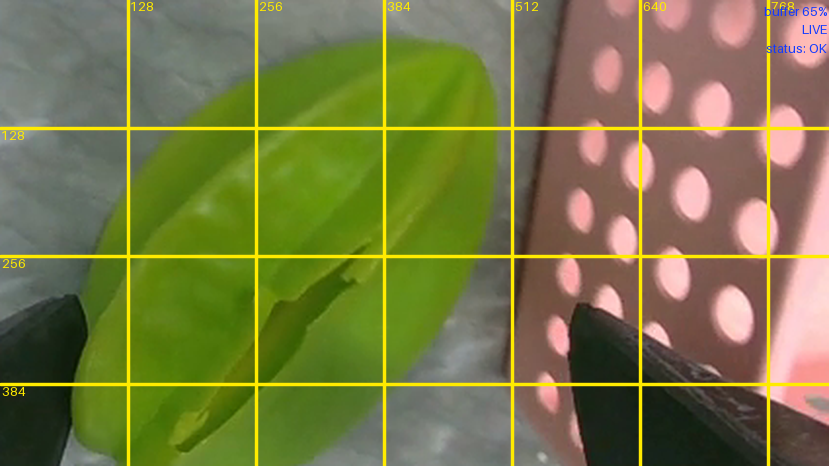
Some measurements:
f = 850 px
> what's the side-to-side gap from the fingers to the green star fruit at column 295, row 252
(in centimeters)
left: 0.4cm
